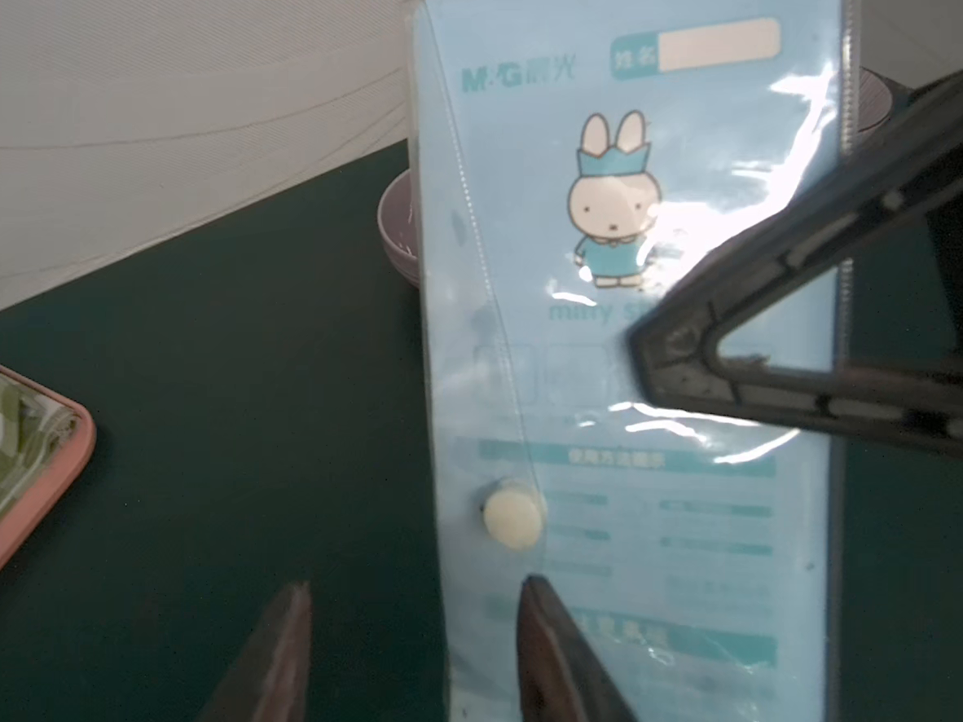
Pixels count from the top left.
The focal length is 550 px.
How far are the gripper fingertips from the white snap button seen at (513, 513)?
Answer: 34 millimetres
